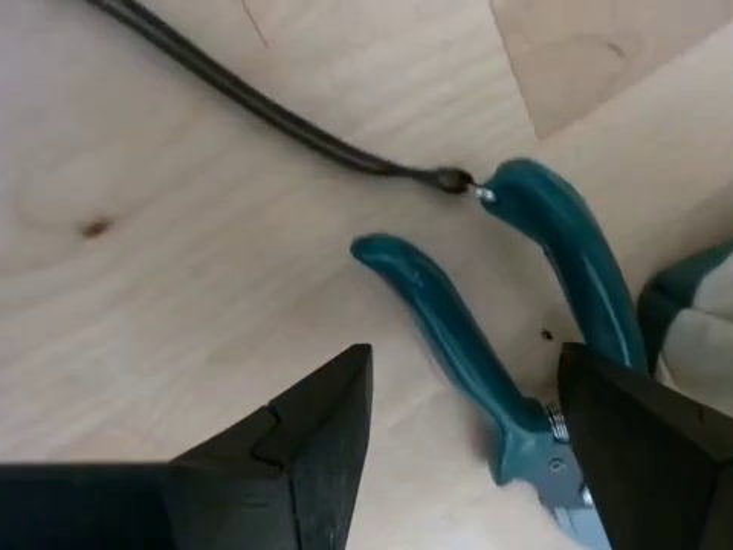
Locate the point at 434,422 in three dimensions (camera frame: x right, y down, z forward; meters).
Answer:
(0.020, 0.043, 0.143)

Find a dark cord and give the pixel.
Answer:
[261, 100]

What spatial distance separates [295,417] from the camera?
7.1 centimetres

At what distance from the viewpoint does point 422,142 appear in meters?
0.114

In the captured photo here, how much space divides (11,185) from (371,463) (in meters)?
0.106

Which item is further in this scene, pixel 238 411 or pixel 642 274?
pixel 642 274

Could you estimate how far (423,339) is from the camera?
0.132m

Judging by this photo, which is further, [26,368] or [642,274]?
[642,274]

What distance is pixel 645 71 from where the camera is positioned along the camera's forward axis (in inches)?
5.00

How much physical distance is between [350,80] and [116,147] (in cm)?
4.7

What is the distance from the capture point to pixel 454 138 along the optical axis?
0.380ft

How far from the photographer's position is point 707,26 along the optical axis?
0.423 feet

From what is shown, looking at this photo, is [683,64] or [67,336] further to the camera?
[683,64]

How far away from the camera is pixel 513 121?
0.392 feet

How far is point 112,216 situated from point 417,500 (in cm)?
11.6

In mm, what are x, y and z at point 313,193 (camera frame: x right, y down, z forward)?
(-11, -18, 109)

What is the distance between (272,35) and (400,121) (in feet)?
0.103

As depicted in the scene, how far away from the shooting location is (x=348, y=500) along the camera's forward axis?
0.086 m
